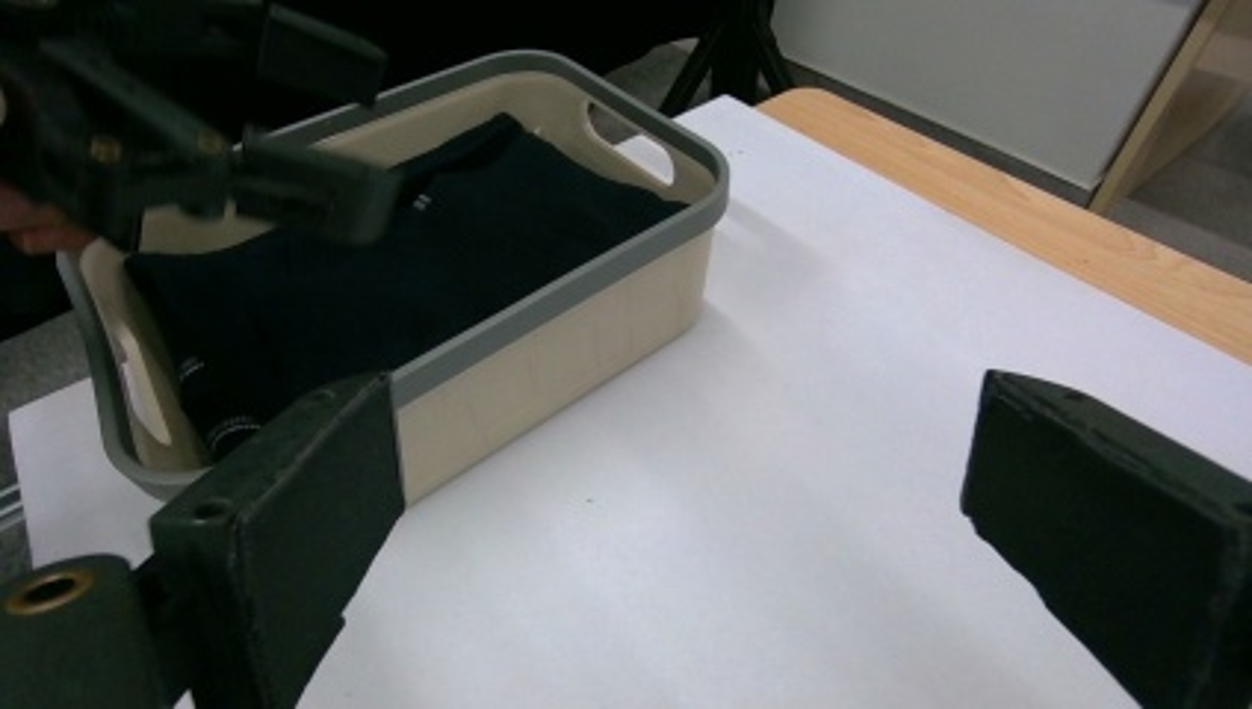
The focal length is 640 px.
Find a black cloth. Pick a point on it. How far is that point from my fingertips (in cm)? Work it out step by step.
Where the fingertips would meet: pixel (675, 403), depth ≈ 11.2 cm
Black cloth: pixel (287, 311), depth ≈ 29.8 cm
Ahead = object depth - fingertip depth = 29.8 - 11.2 = 18.6 cm
Right of the fingertips ≈ -16.6 cm
Down from the fingertips ≈ -2.9 cm
Total distance = sqrt(ahead^2 + right^2 + down^2) = sqrt(18.6^2 + (-16.6)^2 + (-2.9)^2) = 25.1 cm
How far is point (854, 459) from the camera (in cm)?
28.8
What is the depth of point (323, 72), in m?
0.240
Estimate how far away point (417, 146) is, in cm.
37.7
